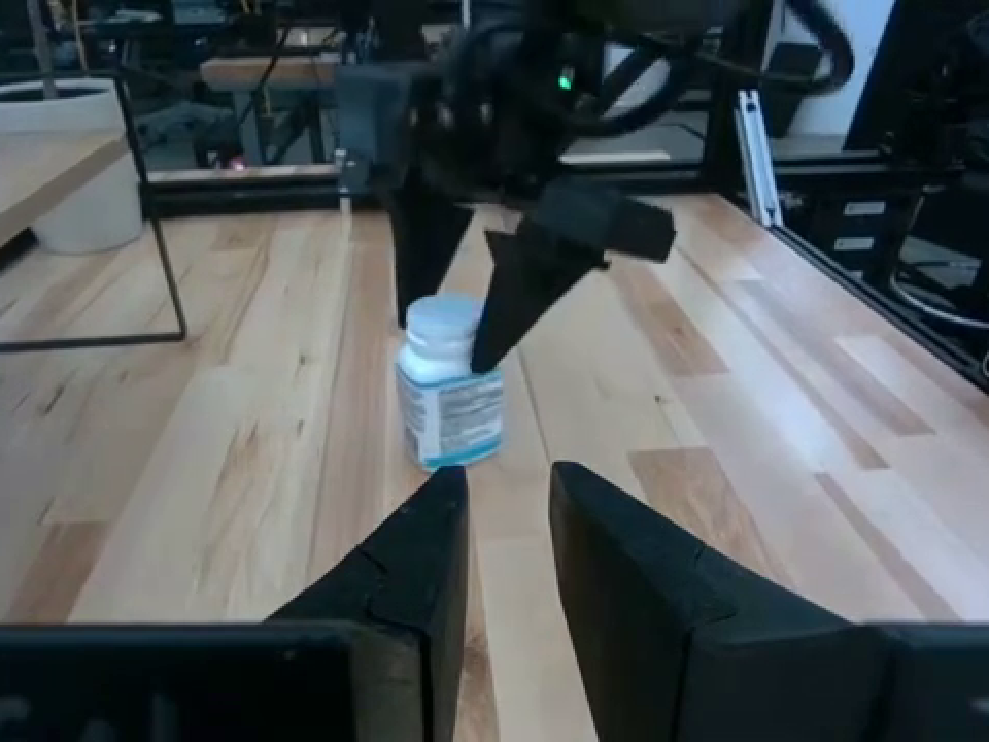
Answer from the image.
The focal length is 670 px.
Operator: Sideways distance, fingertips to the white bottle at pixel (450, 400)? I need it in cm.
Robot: Compared with the fingertips, the white bottle at pixel (450, 400) sits off to the side by 0.8 cm to the left.
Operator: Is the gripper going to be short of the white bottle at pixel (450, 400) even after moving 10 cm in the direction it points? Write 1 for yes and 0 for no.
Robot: 1
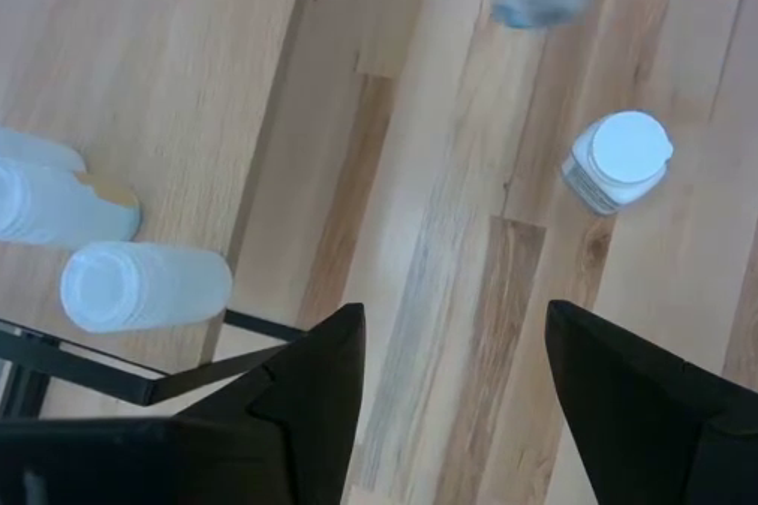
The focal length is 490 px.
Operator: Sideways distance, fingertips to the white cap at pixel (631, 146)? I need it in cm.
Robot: Compared with the fingertips, the white cap at pixel (631, 146) sits off to the side by 10.9 cm to the right.
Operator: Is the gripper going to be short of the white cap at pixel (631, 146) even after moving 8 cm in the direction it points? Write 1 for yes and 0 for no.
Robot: 1
